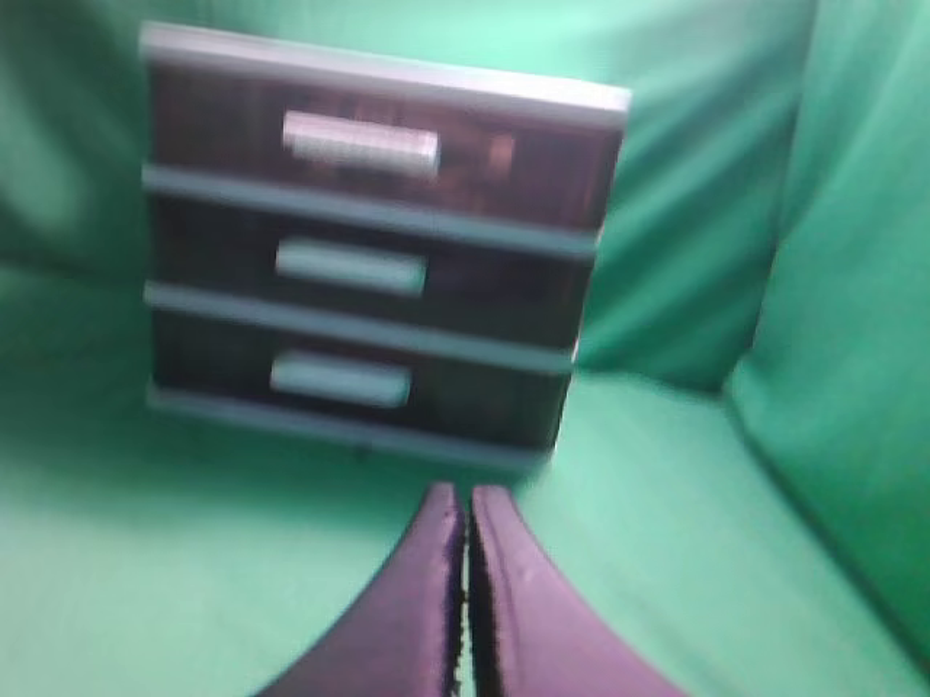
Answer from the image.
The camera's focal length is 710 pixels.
What width must the gripper clear to close on the drawer at x=443, y=283? (Unit: cm) Round it.
Answer: 6 cm.
The drawer at x=443, y=283 length? (Unit: cm) Round it.
Answer: 31 cm.
